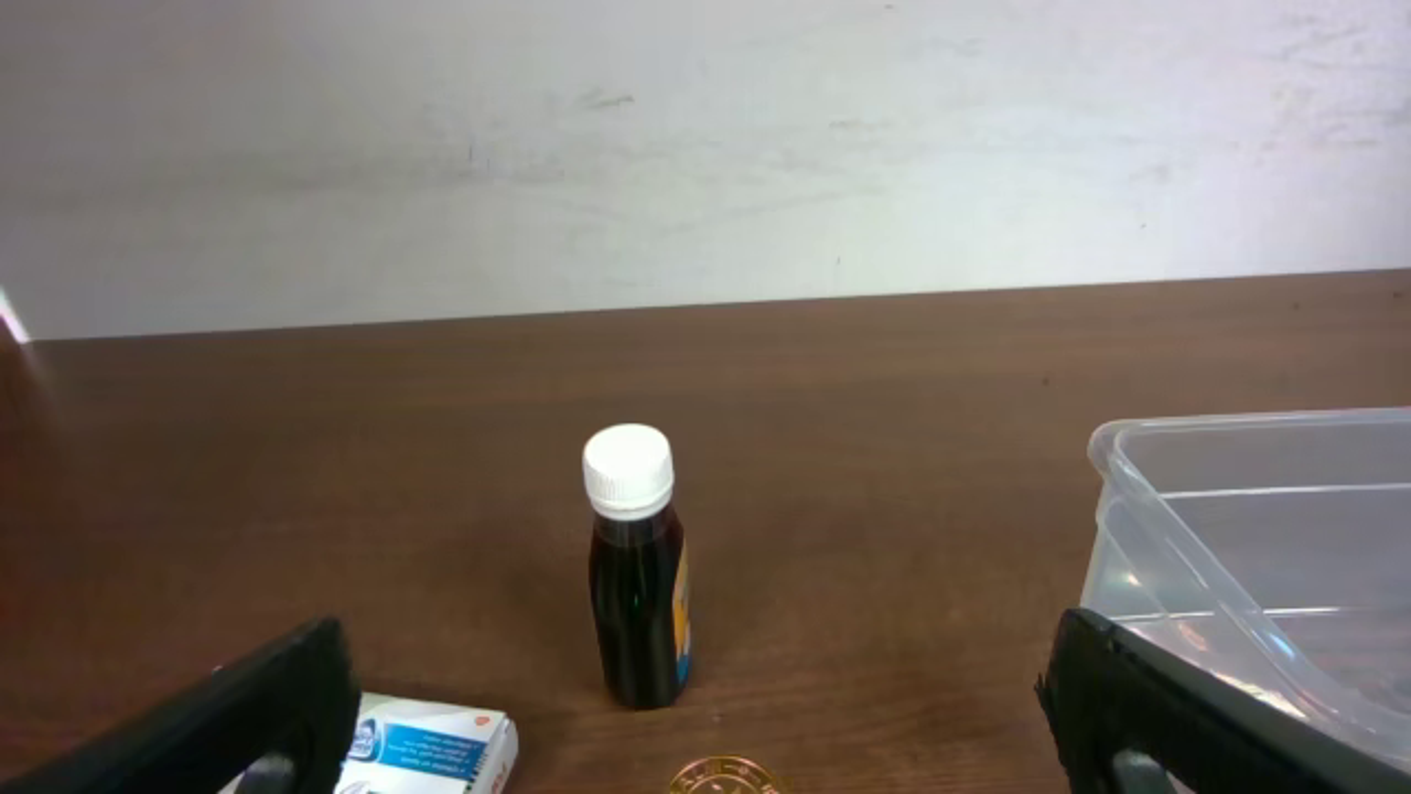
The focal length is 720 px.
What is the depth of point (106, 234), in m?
0.559
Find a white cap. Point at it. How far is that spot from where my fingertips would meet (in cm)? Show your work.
Where the fingertips would meet: pixel (700, 652), depth ≈ 9.5 cm
White cap: pixel (629, 470), depth ≈ 23.7 cm
Ahead = object depth − fingertip depth = 23.7 − 9.5 = 14.2 cm
Right of the fingertips ≈ -2.5 cm
Down from the fingertips ≈ -1.0 cm
Total distance = √(ahead² + right² + down²) = √(14.2² + (-2.5)² + (-1.0)²) = 14.5 cm
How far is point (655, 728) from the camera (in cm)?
27.6
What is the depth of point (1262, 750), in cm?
6.0
